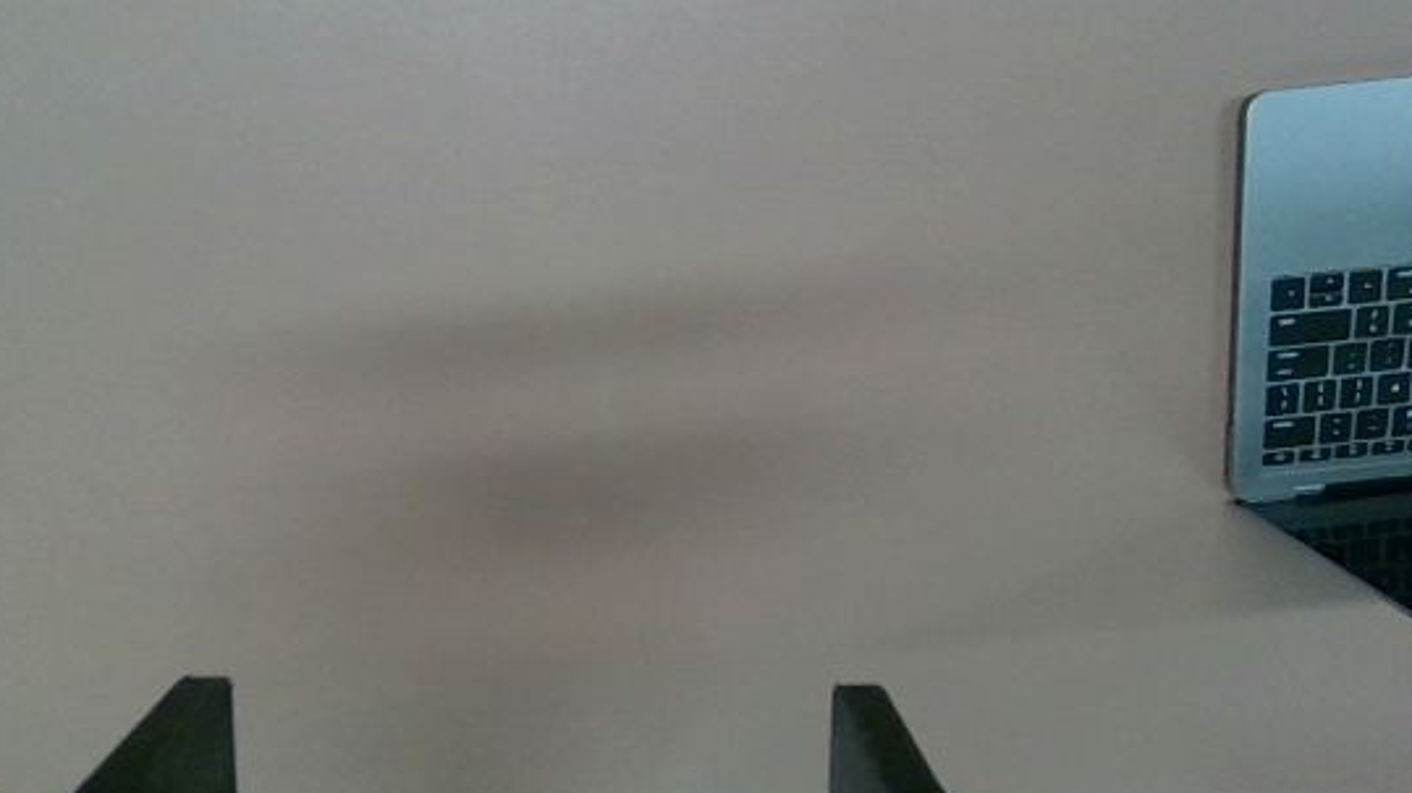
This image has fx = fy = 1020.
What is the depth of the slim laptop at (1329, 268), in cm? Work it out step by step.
True size ~ 22.4 cm
Endpoints: (1329, 87), (1329, 558)
Size in the image = 558 - 87 = 471 px
Distance from the camera = focal length * true size / size in the image = 1020 * 22.4 / 471 = 48.5 cm
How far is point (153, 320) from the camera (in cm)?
50.3
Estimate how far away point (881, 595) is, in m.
0.539
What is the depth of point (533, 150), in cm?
48.6
